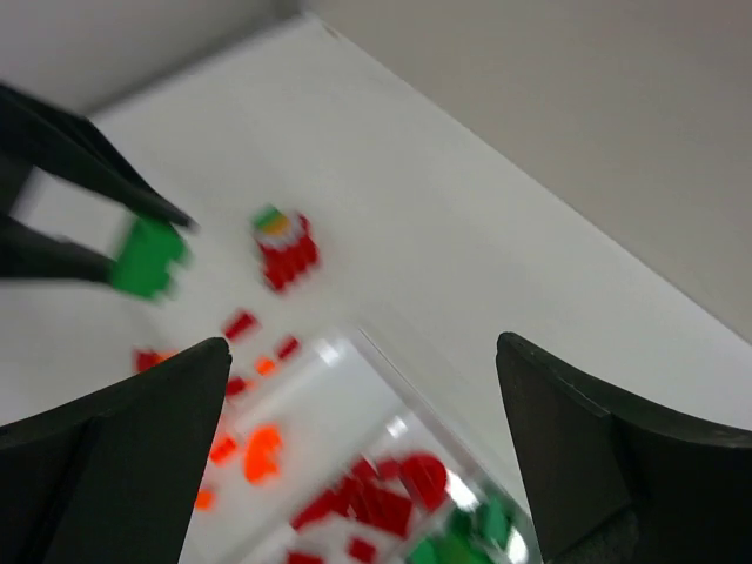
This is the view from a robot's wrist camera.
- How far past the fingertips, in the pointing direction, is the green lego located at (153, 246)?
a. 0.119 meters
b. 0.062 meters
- b.
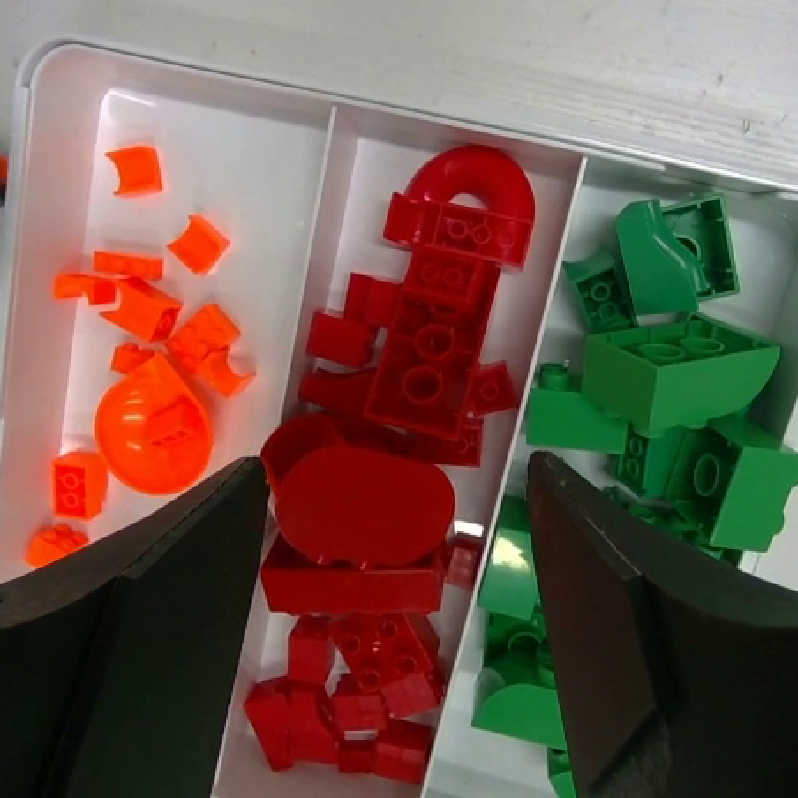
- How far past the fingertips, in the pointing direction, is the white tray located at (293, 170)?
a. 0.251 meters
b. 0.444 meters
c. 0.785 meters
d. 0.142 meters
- d.
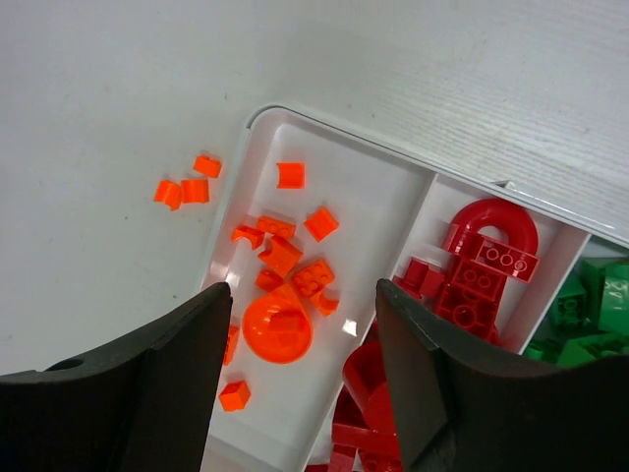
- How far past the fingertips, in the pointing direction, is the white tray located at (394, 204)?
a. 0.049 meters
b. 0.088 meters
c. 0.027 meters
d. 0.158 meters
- b.
